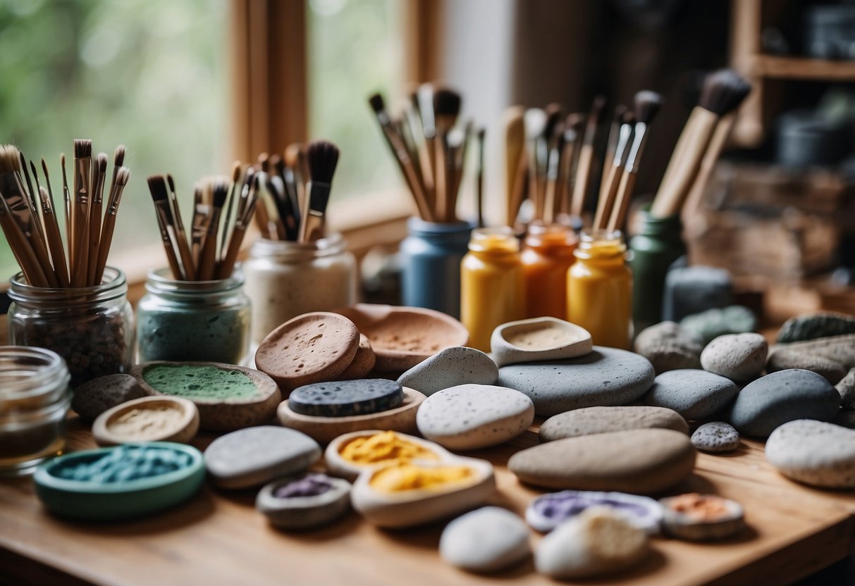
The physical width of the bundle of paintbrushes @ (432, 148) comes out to 0.072 metres.
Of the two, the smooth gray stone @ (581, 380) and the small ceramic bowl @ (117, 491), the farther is the smooth gray stone.
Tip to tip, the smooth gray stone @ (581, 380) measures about 0.106 metres.
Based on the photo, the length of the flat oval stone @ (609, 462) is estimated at 0.112 metres.
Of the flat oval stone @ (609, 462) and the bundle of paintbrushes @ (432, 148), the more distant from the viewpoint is the bundle of paintbrushes.
